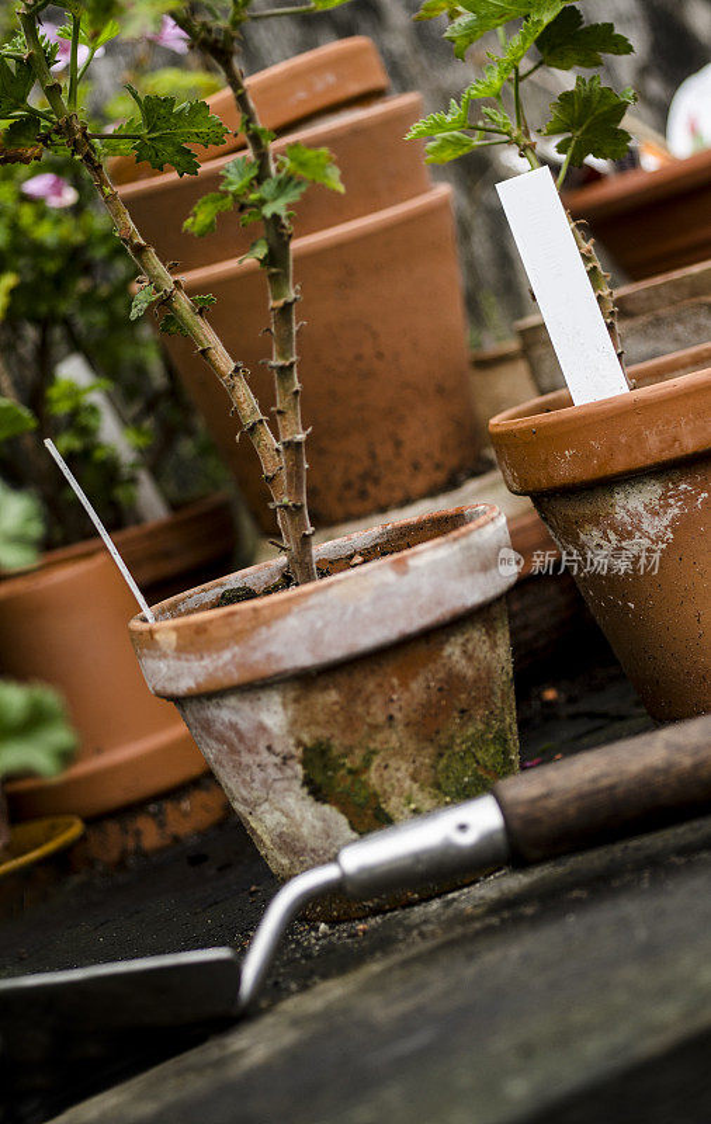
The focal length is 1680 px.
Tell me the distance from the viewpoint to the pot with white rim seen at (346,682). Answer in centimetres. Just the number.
57.2
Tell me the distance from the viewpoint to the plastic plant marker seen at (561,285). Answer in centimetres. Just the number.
63.4
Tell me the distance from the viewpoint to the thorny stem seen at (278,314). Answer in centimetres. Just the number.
57.6
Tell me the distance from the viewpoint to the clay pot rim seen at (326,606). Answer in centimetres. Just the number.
56.1
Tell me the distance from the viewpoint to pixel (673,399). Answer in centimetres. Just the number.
61.1
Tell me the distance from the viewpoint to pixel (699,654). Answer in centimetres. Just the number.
64.3
